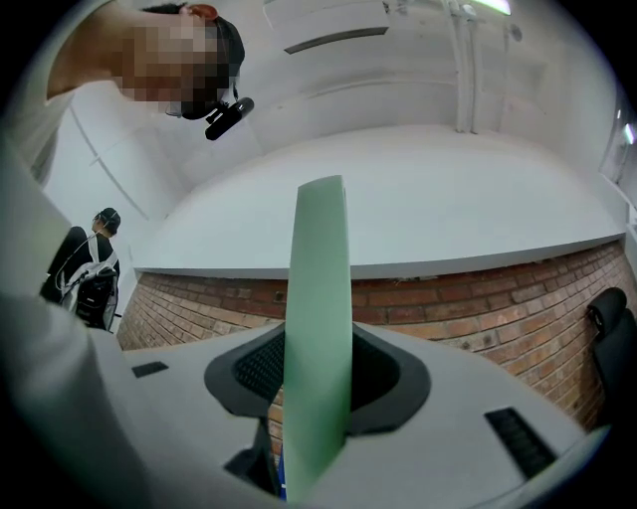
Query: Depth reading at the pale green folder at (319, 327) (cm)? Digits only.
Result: 8.5
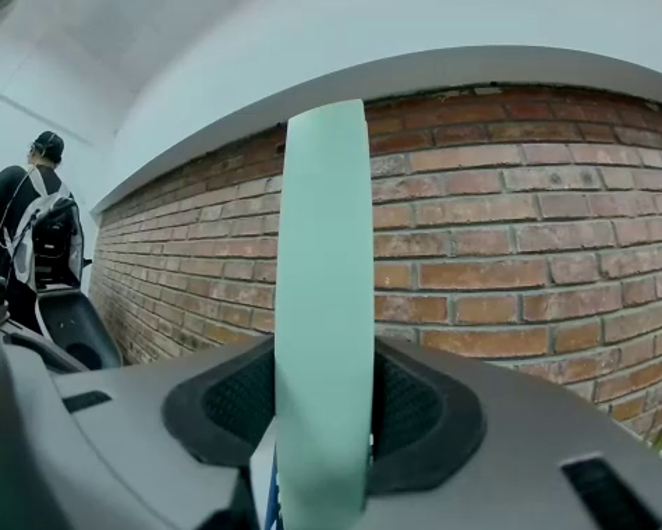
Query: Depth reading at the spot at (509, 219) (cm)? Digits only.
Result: 30.6
